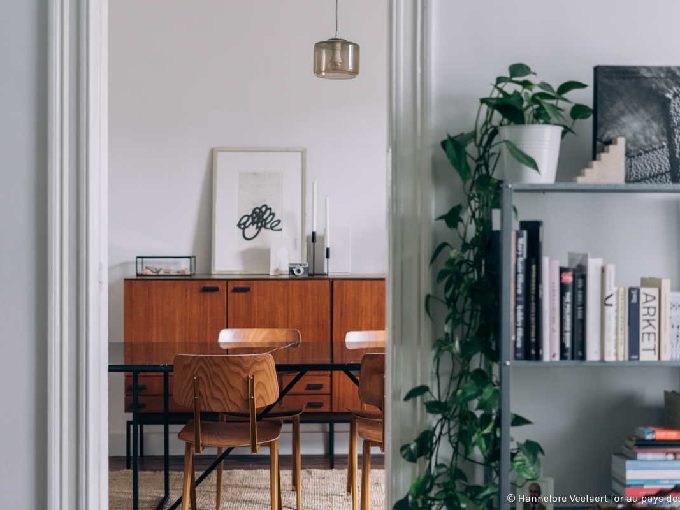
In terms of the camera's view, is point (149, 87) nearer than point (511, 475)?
No

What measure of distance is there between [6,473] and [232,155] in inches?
108

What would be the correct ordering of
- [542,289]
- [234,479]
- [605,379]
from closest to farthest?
[542,289]
[605,379]
[234,479]

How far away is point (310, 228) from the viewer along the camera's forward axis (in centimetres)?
411

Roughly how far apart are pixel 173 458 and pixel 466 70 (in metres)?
3.33

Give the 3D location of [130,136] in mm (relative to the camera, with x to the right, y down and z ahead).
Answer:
(-1474, -839, 4133)

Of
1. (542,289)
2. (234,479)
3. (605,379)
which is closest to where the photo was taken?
(542,289)

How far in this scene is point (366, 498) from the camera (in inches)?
110

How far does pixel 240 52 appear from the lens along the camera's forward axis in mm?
4103

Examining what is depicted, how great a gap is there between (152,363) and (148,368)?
1.8 inches

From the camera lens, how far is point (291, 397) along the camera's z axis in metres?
3.73

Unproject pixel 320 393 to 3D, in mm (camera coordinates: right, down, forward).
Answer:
(-127, 898, 3759)

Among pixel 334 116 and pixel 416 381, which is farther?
pixel 334 116

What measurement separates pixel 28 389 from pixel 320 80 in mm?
2992

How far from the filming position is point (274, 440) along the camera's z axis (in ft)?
9.12

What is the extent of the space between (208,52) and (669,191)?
346 centimetres

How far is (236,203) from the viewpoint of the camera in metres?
4.08

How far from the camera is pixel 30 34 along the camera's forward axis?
5.53 feet

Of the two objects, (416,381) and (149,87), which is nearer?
(416,381)

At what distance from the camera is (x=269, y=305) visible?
12.3ft

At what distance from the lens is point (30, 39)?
66.4 inches

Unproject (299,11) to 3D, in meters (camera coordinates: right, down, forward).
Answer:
(-0.29, -1.71, 4.08)

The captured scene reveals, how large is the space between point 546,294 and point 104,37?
148cm
